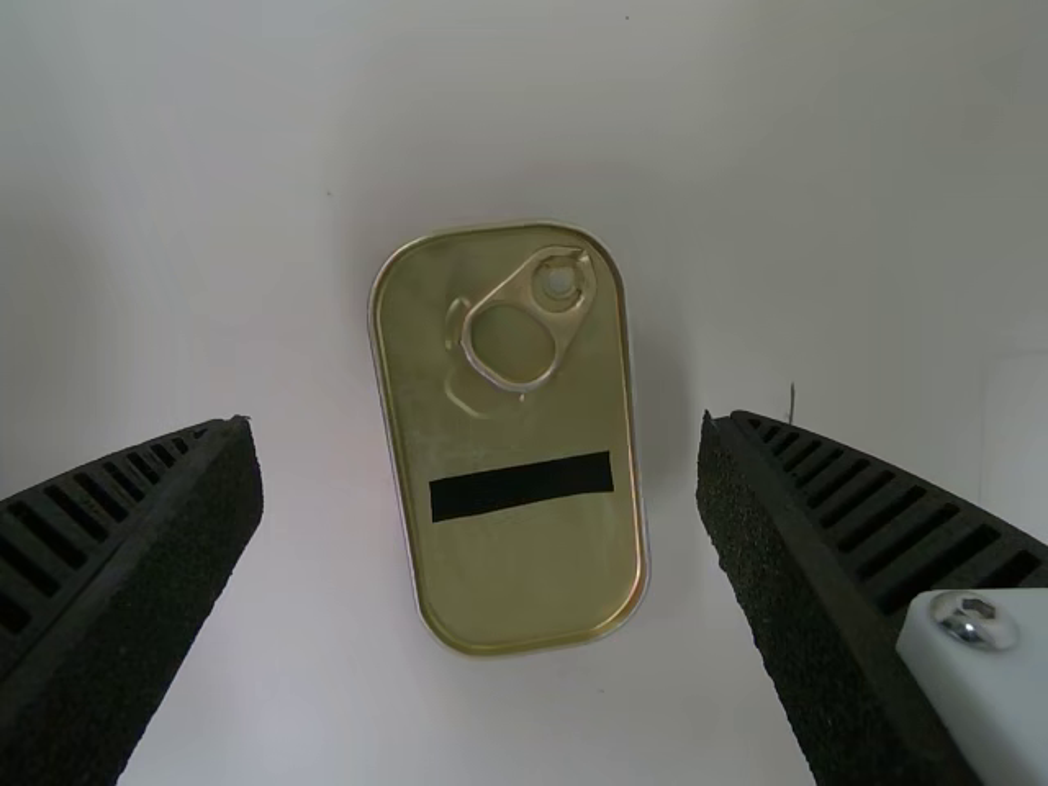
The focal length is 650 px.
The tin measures 2 in across.
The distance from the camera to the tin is 6 in.
